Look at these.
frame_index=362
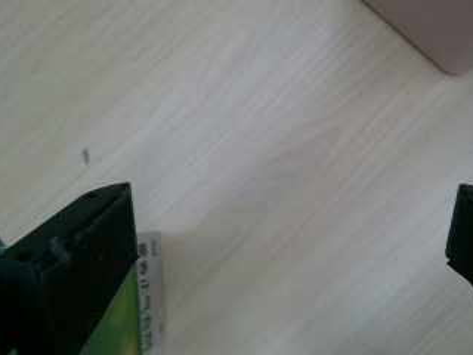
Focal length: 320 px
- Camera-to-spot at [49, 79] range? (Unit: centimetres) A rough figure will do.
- Roughly 33 centimeters.
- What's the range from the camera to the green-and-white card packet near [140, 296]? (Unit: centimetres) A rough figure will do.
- Roughly 24 centimeters.
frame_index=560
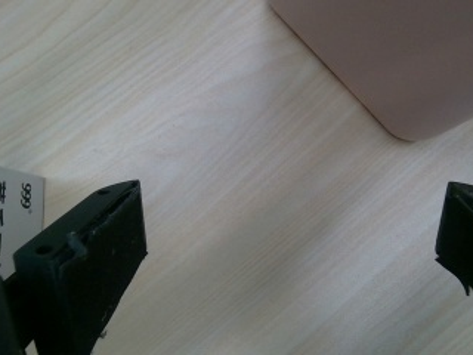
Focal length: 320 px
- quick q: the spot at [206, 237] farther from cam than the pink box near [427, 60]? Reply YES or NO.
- YES.
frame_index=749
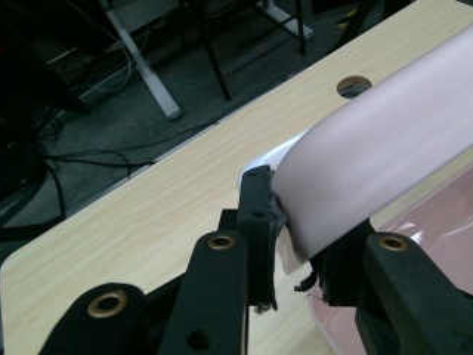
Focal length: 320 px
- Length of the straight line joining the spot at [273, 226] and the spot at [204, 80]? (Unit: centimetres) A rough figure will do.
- Roughly 160 centimeters.
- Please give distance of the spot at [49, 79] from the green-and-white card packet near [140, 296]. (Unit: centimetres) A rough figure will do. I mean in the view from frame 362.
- Roughly 23 centimeters.
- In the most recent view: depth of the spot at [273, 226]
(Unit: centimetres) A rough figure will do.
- Roughly 8 centimeters.
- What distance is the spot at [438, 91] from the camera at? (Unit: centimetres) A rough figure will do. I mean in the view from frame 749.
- Roughly 7 centimeters.
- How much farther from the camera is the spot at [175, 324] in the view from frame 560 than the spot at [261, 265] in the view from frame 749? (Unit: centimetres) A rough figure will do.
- 11 centimeters.
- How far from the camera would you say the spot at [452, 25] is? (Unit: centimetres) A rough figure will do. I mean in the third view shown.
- Roughly 47 centimeters.
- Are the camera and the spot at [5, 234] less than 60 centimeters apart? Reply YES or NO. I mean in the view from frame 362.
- YES.
